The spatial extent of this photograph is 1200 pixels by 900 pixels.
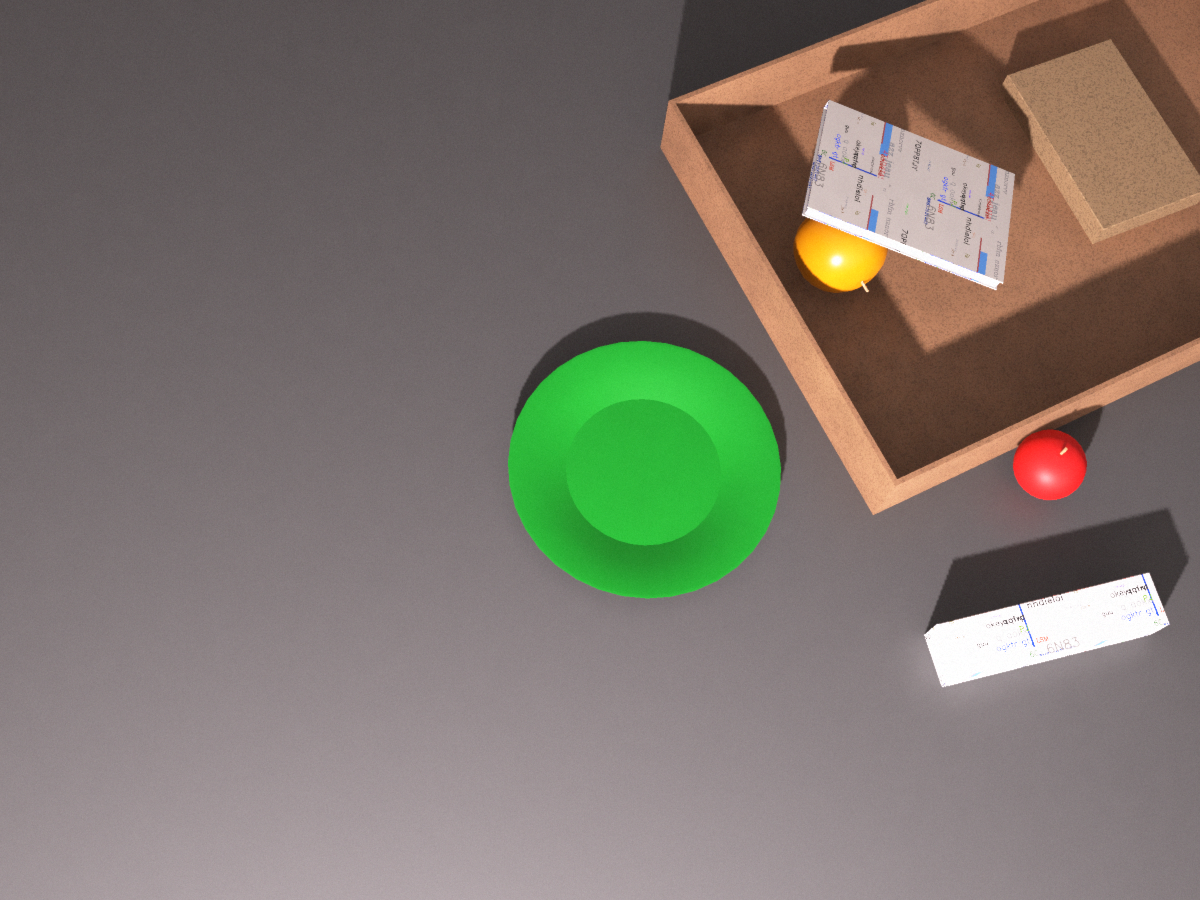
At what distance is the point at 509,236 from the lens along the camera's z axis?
1283 millimetres

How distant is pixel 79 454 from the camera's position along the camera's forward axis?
3.892ft

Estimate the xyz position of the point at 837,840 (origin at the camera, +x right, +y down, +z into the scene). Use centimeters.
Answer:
(18.6, 30.6, 111.0)

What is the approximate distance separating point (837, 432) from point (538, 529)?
268mm

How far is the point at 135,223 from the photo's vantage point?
1266mm

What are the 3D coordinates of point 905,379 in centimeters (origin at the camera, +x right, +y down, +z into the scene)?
(27.0, -6.2, 125.2)

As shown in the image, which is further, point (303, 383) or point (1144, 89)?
point (1144, 89)

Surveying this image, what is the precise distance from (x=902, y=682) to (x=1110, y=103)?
596mm

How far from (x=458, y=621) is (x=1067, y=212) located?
2.237ft

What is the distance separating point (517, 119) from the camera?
4.354ft

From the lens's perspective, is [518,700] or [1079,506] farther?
[1079,506]

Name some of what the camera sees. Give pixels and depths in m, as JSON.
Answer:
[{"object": "plate", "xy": [644, 469], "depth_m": 1.206}]

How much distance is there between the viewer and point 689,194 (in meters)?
1.304

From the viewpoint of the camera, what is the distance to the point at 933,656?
1.162m

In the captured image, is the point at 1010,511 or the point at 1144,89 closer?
the point at 1010,511

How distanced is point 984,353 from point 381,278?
54.3 cm

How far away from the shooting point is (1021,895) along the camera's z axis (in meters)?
1.103

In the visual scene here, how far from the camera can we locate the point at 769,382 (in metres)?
1.246
